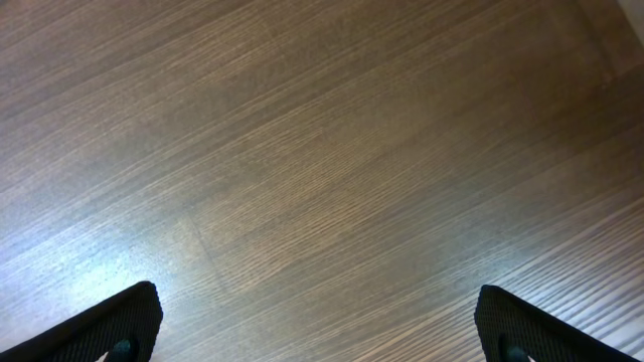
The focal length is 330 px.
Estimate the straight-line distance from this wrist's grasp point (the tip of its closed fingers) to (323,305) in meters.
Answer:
0.26

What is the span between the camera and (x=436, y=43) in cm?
33.3

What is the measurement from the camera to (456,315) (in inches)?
13.25

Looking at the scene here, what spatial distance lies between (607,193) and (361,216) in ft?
0.83

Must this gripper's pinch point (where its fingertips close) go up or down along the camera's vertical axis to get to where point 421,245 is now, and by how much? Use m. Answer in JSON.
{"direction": "down", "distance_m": 0.033}

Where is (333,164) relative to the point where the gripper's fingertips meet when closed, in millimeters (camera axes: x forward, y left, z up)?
(241, -15, 51)

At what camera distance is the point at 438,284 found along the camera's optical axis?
0.34 m

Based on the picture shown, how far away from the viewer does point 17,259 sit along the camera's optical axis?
342 millimetres

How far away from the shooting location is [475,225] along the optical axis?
33.5 centimetres

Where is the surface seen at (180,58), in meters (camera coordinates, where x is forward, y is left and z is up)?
(0.336, 0.143, 0.125)

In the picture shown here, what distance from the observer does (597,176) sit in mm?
333

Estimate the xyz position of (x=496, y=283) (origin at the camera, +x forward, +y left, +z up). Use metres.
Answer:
(0.336, -0.184, -0.107)

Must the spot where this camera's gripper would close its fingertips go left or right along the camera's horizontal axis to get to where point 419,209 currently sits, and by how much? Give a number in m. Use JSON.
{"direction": "right", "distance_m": 0.103}

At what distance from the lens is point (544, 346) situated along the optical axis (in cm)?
6.7

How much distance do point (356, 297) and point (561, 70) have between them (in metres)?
0.31

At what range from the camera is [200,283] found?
339 mm

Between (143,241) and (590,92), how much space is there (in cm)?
48.7

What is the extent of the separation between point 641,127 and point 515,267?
0.19 meters

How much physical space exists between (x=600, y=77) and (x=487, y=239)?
0.20m

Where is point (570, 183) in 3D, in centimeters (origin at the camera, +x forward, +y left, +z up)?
(33.3, -25.9, -0.4)

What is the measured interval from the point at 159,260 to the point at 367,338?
0.23 metres

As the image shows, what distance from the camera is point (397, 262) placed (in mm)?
336
